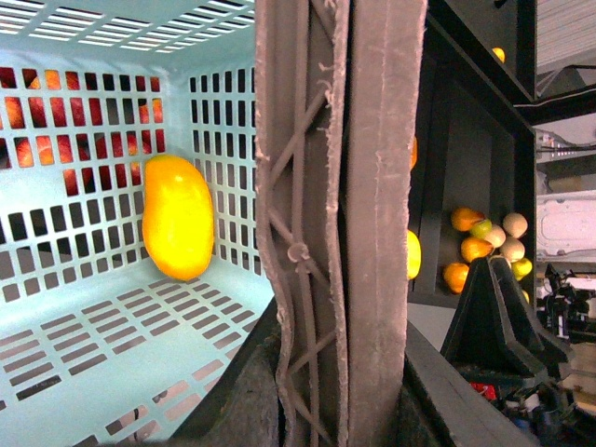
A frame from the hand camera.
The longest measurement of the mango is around 11.3 centimeters.
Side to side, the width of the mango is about 6.2 centimeters.
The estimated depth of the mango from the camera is 32.2 centimeters.
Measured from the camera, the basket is 26.2 centimeters away.
